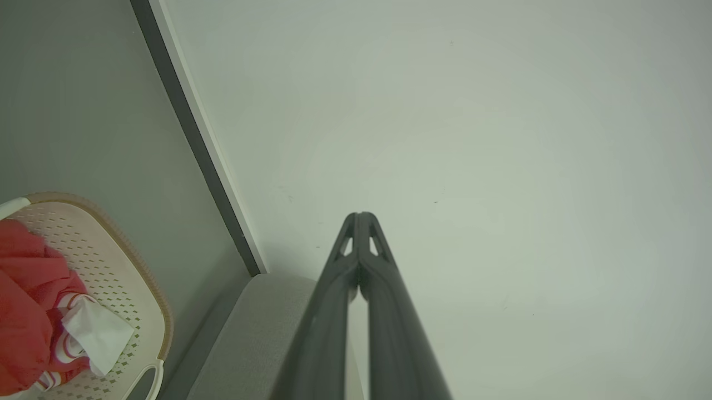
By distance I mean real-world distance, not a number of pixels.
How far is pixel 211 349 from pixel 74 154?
44.7 cm

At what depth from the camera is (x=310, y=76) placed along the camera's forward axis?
1.803ft

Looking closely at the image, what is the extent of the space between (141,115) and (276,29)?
320 mm

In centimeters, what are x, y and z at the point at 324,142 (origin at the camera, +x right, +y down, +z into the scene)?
(-7.8, -15.9, 61.9)

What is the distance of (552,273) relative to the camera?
72.0cm

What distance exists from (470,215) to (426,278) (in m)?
0.24

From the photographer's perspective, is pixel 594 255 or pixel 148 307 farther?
pixel 594 255

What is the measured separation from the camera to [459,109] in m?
0.55

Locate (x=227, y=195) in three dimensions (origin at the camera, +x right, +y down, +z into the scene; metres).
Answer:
(-0.339, -0.041, 0.696)

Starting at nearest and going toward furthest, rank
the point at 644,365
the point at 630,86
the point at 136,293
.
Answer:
1. the point at 136,293
2. the point at 630,86
3. the point at 644,365

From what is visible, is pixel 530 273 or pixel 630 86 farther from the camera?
pixel 530 273

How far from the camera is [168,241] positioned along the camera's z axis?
59.2cm

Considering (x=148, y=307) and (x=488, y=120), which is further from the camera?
(x=488, y=120)

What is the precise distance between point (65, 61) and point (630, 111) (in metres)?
1.01

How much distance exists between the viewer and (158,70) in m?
0.55

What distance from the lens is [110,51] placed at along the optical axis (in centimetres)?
45.8

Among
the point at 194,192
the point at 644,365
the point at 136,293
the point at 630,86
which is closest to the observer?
the point at 136,293

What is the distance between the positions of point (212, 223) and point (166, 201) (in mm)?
154

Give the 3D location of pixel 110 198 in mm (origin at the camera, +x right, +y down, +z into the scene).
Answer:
(-444, -24, 466)

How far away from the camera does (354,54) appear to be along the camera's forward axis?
52.3 cm

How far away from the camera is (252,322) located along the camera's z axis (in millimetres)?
626

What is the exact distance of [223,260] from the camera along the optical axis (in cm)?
77.8

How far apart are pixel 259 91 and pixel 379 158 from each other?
298mm
